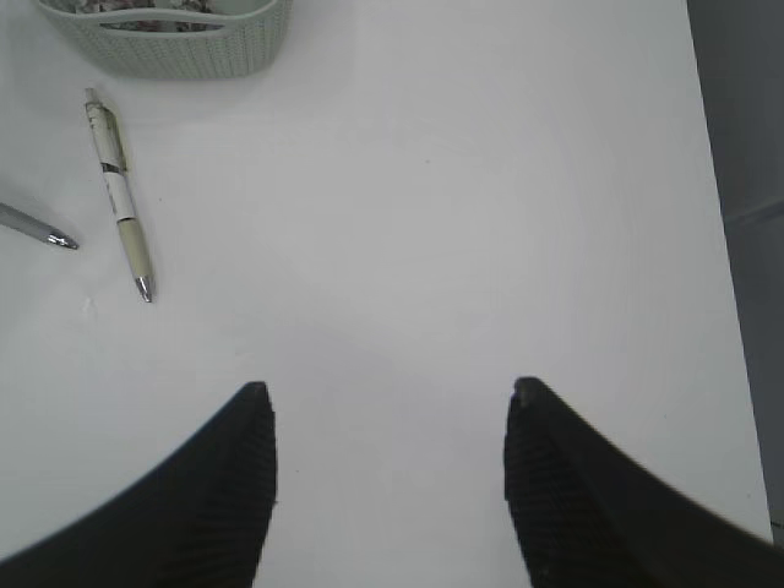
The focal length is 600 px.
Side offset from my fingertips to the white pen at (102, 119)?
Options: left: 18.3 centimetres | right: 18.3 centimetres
left: 18.3 centimetres
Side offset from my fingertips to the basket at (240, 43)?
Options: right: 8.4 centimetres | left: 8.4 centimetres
left: 8.4 centimetres
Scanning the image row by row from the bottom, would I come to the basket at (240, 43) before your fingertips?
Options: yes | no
no
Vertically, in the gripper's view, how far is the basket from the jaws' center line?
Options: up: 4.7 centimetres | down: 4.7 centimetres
up: 4.7 centimetres
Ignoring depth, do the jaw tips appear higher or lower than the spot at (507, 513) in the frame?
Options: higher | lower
higher
